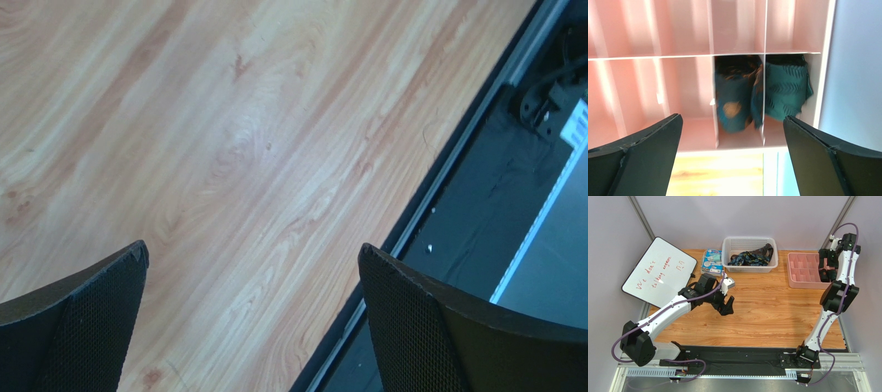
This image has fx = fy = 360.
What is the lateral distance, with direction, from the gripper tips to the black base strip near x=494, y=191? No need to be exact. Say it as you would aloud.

right by twenty-five centimetres

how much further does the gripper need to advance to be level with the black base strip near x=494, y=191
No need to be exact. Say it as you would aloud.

seventeen centimetres

